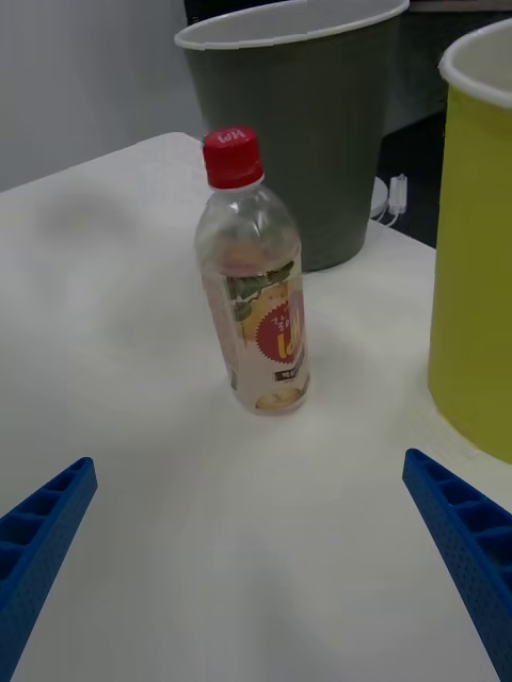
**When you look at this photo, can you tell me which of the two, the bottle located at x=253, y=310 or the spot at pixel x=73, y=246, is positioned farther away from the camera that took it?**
The spot at pixel x=73, y=246.

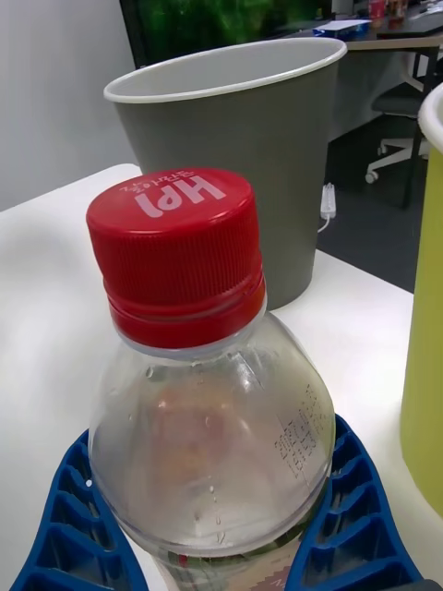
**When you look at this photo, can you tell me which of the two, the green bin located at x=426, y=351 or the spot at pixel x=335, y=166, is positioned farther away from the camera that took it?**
The spot at pixel x=335, y=166.

